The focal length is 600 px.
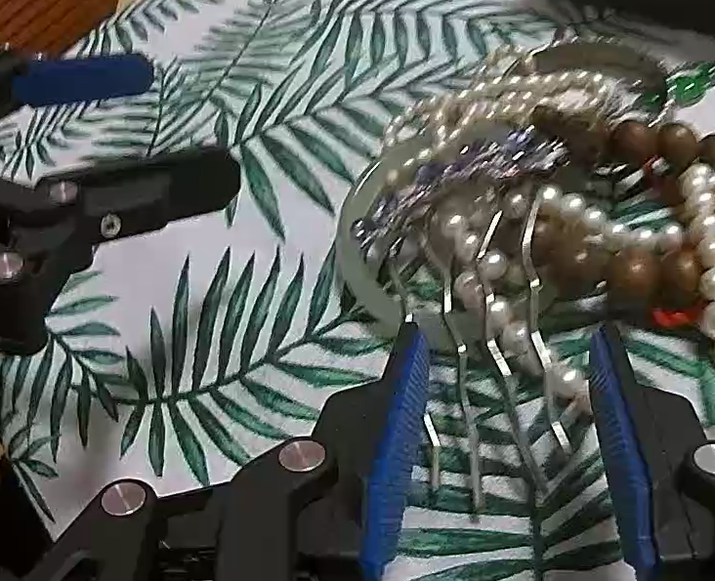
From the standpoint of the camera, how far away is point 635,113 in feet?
0.59

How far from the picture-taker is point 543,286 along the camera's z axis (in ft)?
0.48

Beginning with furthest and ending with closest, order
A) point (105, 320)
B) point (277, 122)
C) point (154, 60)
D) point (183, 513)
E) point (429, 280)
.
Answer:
point (154, 60)
point (277, 122)
point (105, 320)
point (429, 280)
point (183, 513)

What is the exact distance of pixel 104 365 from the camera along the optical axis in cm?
18.8

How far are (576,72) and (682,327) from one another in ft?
0.35

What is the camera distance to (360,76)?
23.5 cm

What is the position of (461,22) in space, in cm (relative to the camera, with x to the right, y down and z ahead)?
(4.2, -11.5, 23.8)

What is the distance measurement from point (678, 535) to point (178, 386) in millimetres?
145

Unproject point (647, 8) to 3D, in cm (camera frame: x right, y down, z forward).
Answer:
(11.3, -11.2, 20.1)

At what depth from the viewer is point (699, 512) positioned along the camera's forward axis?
0.07 metres

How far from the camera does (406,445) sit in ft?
0.33

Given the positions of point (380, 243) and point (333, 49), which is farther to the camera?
point (333, 49)

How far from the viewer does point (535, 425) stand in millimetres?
137

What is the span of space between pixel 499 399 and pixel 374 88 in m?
0.14

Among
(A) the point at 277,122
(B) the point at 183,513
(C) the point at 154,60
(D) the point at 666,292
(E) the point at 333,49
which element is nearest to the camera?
(B) the point at 183,513

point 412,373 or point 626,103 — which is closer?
point 412,373

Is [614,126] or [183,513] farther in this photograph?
[614,126]

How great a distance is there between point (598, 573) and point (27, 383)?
18.7cm

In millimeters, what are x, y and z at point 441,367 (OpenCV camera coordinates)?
(21, 20, 153)

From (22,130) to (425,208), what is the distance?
268 mm

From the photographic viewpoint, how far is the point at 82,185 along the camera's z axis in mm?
131

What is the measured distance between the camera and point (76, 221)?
12.4cm

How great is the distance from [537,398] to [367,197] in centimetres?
7.9
